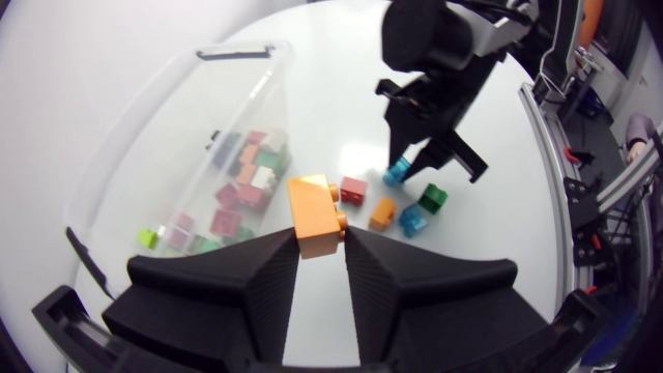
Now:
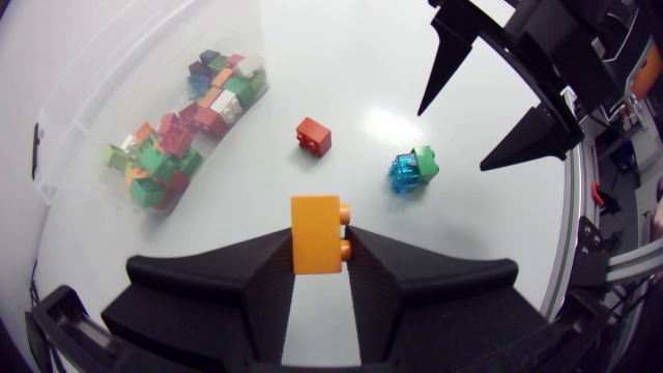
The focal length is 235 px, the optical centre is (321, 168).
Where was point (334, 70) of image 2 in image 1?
[340, 129]
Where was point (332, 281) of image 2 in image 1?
hidden
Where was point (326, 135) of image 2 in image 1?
[365, 187]
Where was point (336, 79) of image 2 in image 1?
[345, 136]
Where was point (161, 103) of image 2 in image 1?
[228, 191]
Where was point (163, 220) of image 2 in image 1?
hidden
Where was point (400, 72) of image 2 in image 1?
hidden
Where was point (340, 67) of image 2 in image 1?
[344, 125]
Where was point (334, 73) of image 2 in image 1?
[341, 131]
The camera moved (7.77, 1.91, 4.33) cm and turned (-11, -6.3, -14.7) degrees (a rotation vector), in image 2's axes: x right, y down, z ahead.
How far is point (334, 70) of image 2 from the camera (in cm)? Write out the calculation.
In image 1: (340, 129)
Lens distortion: small
Without the rotation = (340, 129) rotated by (11, 6.3, 14.7) degrees = (384, 90)
Parallax in x = 384 − 334 = 50 px
Pixels from centre = 384 − 321 = 63 px
Depth = (focal length × move right − pixels from centre × move ahead) / parallax = (235 × 7.77 − 63 × 4.33) / 50 = (1825.95 − 272.79) / 50 = 1553.16 / 50 = 31.1 cm
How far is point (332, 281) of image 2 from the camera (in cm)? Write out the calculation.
In image 1: hidden, so can't triangulate
Estimated depth ≈ 20.7 cm
